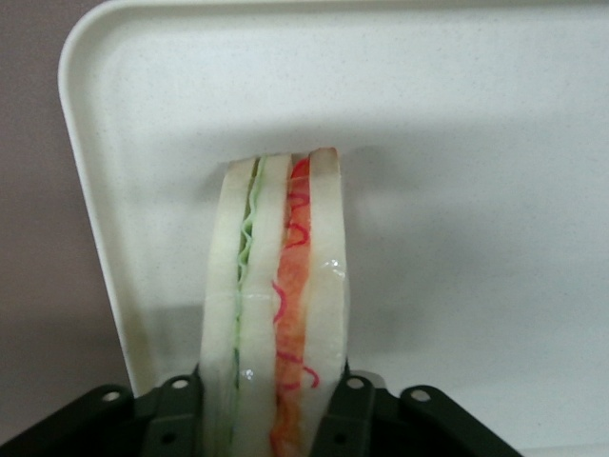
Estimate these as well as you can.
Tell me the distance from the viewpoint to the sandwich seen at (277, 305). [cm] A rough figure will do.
Close to 12 centimetres.
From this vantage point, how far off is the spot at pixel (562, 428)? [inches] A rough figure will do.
9 inches or so.
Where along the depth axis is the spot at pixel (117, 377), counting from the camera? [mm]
Depth: 199 millimetres.
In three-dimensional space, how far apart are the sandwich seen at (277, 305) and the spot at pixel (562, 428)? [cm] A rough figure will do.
Just about 22 centimetres.
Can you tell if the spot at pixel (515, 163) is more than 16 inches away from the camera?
no
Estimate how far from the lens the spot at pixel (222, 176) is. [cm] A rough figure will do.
16 centimetres.
